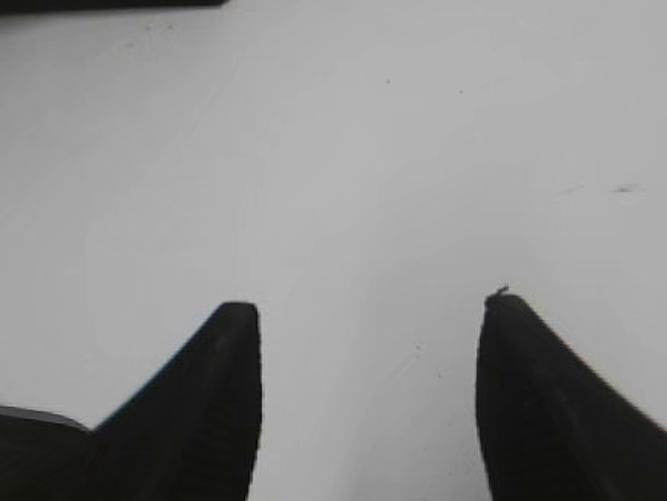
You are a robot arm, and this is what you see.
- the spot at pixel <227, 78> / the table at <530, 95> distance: 17.1 cm
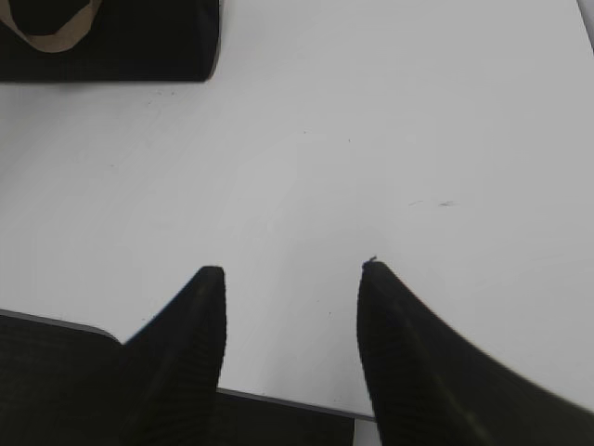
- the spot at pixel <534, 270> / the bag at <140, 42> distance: 38.8 cm
